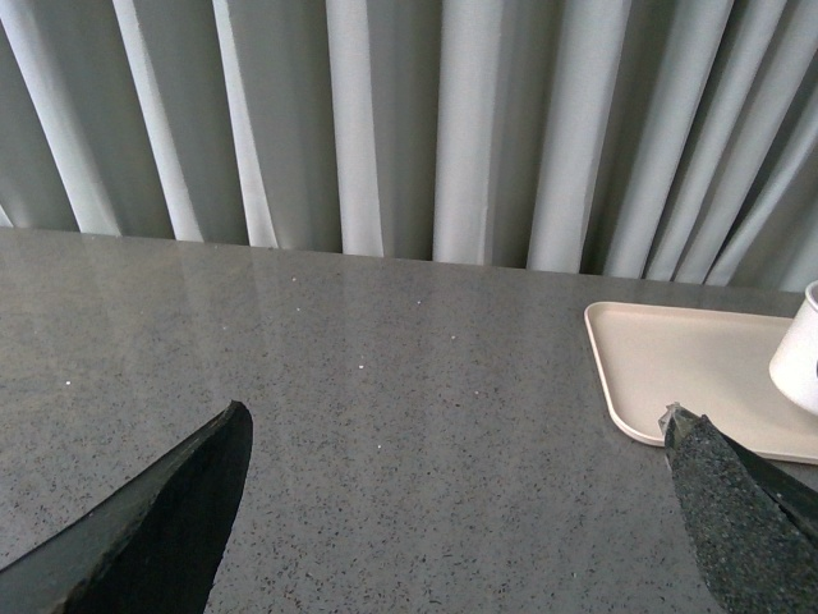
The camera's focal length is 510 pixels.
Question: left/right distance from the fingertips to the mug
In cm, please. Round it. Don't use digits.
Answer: right: thirty centimetres

